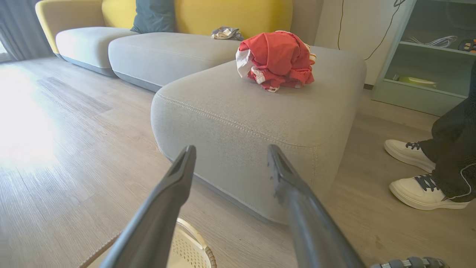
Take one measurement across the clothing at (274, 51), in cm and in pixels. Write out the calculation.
Real span ≈ 13.7 cm
Opposite edges: (271, 32), (280, 85)
Apparent span = sqrt((280 - 271)^2 + (85 - 32)^2) = 54 px
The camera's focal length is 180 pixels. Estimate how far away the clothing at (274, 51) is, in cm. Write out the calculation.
Distance from the camera = focal length * real span / apparent span = 180 * 13.7 / 54 = 45.7 cm
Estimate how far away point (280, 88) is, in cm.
50.5
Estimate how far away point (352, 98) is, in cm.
55.7
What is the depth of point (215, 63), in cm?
88.9
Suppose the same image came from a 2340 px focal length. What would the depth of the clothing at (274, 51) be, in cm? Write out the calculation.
Distance from the camera = focal length * real span / apparent span = 2340 * 13.7 / 54 = 593.7 cm
